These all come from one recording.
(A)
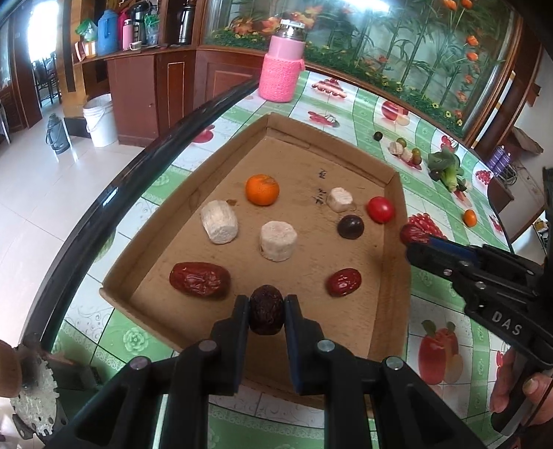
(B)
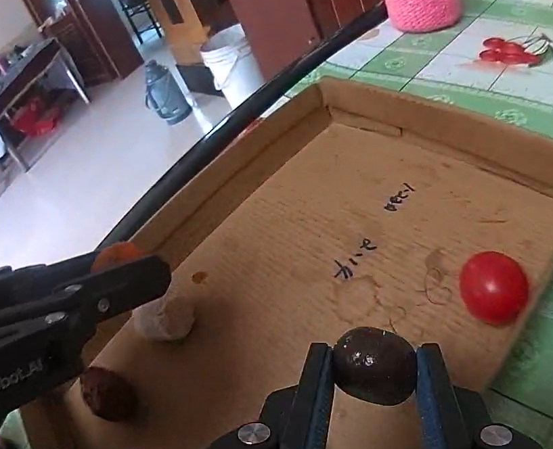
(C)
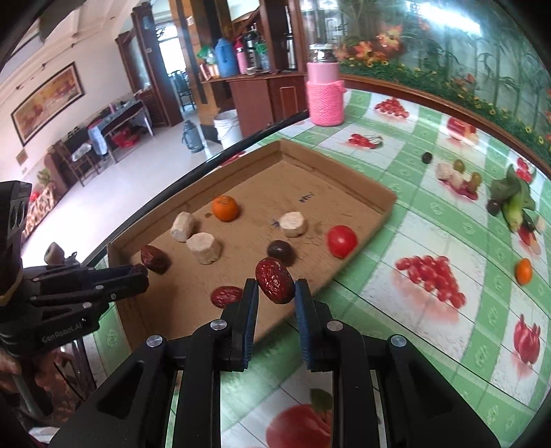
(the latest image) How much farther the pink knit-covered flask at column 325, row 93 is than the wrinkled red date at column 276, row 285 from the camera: 0.23 m.
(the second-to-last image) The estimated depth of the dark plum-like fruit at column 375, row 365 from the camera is 0.11 m.
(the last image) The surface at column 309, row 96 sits 0.38 m from the camera.
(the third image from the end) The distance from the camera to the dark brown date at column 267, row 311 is 0.11 m.
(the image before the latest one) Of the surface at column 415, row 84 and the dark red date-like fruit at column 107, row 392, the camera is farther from the surface at column 415, row 84.
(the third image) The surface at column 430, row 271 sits 0.18 m from the camera.
